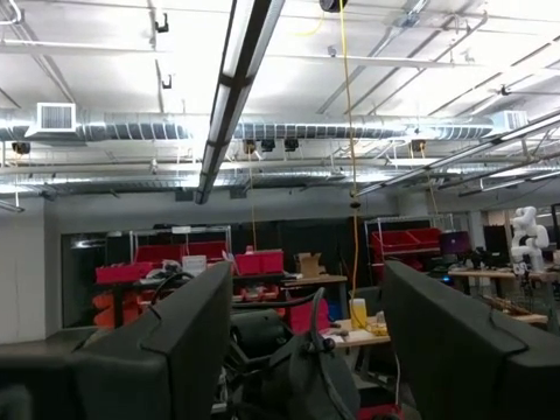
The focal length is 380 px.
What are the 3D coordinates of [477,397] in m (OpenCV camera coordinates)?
(0.033, 0.032, 0.064)

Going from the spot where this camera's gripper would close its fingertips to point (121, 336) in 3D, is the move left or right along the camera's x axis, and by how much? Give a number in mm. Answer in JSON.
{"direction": "left", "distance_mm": 34}

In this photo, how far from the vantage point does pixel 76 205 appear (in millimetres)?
5336

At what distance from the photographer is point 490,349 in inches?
2.40

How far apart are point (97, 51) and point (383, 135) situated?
121.51 inches

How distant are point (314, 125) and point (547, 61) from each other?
7.778ft

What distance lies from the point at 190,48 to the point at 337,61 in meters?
1.315

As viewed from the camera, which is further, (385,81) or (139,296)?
(385,81)

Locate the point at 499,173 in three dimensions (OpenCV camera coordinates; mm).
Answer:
(3180, -532, 5531)

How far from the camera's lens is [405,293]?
0.090 m

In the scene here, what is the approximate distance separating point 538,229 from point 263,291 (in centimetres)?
252.1

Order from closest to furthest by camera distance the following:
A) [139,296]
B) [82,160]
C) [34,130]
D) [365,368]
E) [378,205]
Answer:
[139,296], [365,368], [34,130], [82,160], [378,205]

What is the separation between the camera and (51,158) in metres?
4.614

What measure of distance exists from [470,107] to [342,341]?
12.387ft

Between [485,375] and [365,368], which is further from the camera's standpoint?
[365,368]

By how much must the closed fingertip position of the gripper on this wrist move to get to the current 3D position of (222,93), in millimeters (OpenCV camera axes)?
(-359, -723, 2172)

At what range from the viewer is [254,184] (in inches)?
213.93

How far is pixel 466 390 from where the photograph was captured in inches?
2.65

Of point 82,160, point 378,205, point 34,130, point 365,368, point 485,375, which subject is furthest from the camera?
point 378,205

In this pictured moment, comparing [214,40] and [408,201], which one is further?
[408,201]

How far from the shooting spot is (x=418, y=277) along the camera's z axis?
0.091 m

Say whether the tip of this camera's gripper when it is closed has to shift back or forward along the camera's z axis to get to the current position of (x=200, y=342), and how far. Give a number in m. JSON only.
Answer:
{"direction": "back", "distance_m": 0.036}

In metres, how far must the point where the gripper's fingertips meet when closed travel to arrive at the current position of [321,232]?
5.148

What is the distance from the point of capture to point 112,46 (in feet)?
9.246

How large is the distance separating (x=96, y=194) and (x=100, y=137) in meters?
1.925

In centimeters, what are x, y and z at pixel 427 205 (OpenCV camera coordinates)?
(220.5, -6.1, 571.0)

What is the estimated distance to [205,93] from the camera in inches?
149.10
